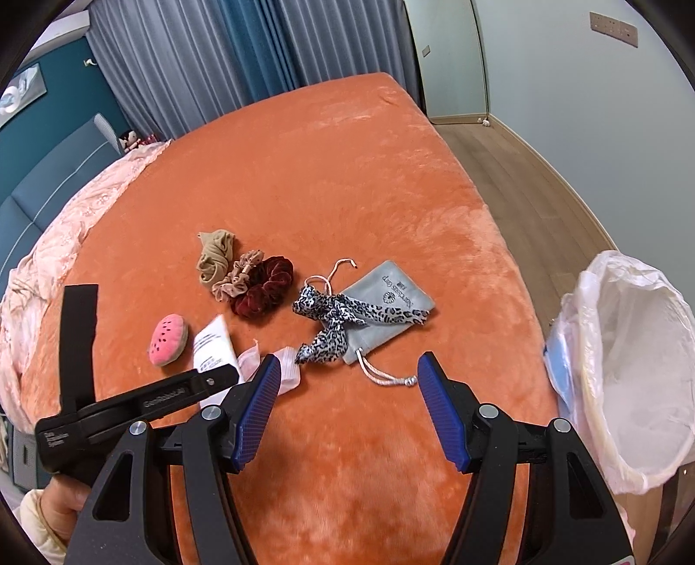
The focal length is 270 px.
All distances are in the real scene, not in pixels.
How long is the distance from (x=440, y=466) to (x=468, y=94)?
2167mm

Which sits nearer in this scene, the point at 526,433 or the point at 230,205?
the point at 526,433

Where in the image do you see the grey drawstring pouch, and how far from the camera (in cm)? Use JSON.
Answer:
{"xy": [387, 311], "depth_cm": 22.7}

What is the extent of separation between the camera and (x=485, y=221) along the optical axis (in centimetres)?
30.8

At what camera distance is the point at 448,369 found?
20.5cm

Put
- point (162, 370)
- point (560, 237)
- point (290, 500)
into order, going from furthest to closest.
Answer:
point (560, 237) > point (162, 370) > point (290, 500)

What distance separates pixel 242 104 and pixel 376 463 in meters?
2.16

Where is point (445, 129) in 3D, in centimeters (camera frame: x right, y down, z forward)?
(65.9, -111.3, 151.5)

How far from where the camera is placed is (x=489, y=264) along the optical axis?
261 millimetres

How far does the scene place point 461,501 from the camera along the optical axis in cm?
13.9

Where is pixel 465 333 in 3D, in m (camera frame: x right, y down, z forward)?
(0.103, 0.036, 0.221)

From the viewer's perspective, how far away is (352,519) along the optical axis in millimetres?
148

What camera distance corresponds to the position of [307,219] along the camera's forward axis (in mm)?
368

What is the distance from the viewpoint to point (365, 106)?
2.129 feet

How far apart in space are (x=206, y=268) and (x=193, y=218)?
0.25m

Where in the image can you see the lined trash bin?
[626, 374]

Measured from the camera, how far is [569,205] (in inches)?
35.32

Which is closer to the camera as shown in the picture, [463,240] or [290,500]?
[290,500]

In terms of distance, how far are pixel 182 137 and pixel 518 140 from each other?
6.784 feet
